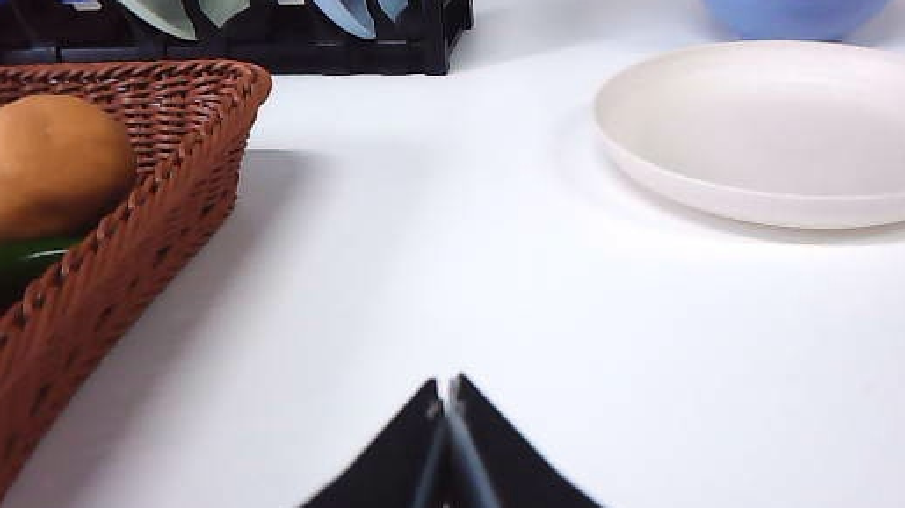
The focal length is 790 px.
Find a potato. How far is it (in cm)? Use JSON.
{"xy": [44, 160], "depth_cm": 33.6}
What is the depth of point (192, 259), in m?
0.39
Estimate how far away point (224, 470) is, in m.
0.27
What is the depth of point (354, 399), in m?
0.30
